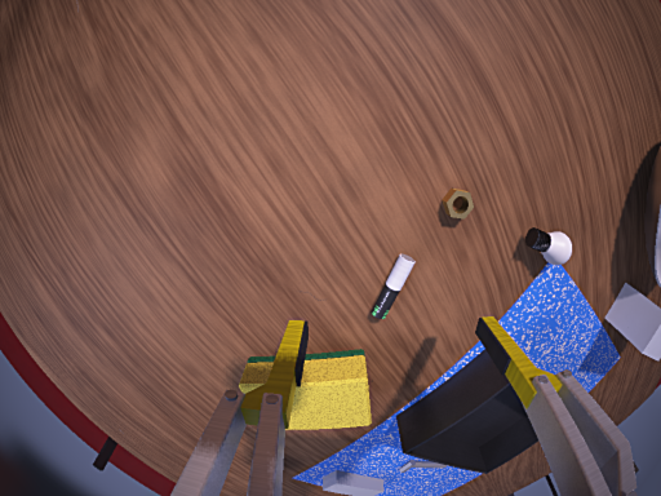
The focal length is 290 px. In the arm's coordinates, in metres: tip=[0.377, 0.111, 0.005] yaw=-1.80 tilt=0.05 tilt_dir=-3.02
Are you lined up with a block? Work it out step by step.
Block: at (634, 320)
Where the gripper would land: (386, 294)
Gap right in the picture ~ 0.263 m
Gap up in the picture ~ -0.035 m
Picture right, in the arm's axes = (cos(yaw), sin(yaw)) = (cos(-1.80), sin(-1.80)) = (-0.227, -0.974)
Picture up, in the arm's axes = (-sin(yaw), cos(yaw)) = (0.974, -0.227)
Move = gap right * picture right + gap up * picture up = 0.263 * (-0.227, -0.974) + (-0.035) * (0.974, -0.227) = (-0.094, -0.248) m
Goal = tip + move = (0.377, 0.111) + (-0.094, -0.248) = (0.283, -0.137) m
Distance to move = sqrt((-0.094)**2 + (-0.248)**2) = 0.265 m
Lined up (within 0.02 m)? 0.265 >= 0.02, so no
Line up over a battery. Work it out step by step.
Battery: at (393, 286)
Where the gripper would land: (386, 294)
Gap right in the picture ~ 0.004 m
Gap up in the picture ~ 0.006 m
Picture right, in the arm's axes = (cos(yaw), sin(yaw)) = (cos(-1.80), sin(-1.80)) = (-0.227, -0.974)
Picture up, in the arm's axes = (-sin(yaw), cos(yaw)) = (0.974, -0.227)
Move = gap right * picture right + gap up * picture up = 0.004 * (-0.227, -0.974) + 0.006 * (0.974, -0.227) = (0.005, -0.005) m
Goal = tip + move = (0.377, 0.111) + (0.005, -0.005) = (0.382, 0.106) m
Distance to move = sqrt(0.005**2 + (-0.005)**2) = 0.007 m
Lined up before the move (within 0.02 m)? 0.007 < 0.02, so yes
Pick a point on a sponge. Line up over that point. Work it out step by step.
Sponge: at (322, 389)
Where the gripper would land: (386, 294)
Gap right in the picture ~ -0.041 m
Gap up in the picture ~ -0.062 m
Picture right, in the arm's axes = (cos(yaw), sin(yaw)) = (cos(-1.80), sin(-1.80)) = (-0.227, -0.974)
Picture up, in the arm's axes = (-sin(yaw), cos(yaw)) = (0.974, -0.227)
Move = gap right * picture right + gap up * picture up = -0.041 * (-0.227, -0.974) + (-0.062) * (0.974, -0.227) = (-0.051, 0.054) m
Goal = tip + move = (0.377, 0.111) + (-0.051, 0.054) = (0.326, 0.165) m
Distance to move = sqrt((-0.051)**2 + 0.054**2) = 0.074 m
Lined up before the move (within 0.02 m)? 0.074 >= 0.02, so no
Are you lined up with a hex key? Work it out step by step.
Hex key: at (420, 464)
Where the gripper would land: (386, 294)
Gap right in the picture ~ 0.074 m
Gap up in the picture ~ -0.255 m
Picture right, in the arm's axes = (cos(yaw), sin(yaw)) = (cos(-1.80), sin(-1.80)) = (-0.227, -0.974)
Picture up, in the arm's axes = (-sin(yaw), cos(yaw)) = (0.974, -0.227)
Move = gap right * picture right + gap up * picture up = 0.074 * (-0.227, -0.974) + (-0.255) * (0.974, -0.227) = (-0.265, -0.014) m
Goal = tip + move = (0.377, 0.111) + (-0.265, -0.014) = (0.112, 0.097) m
Distance to move = sqrt((-0.265)**2 + (-0.014)**2) = 0.265 m
Lined up (within 0.02 m)? 0.265 >= 0.02, so no
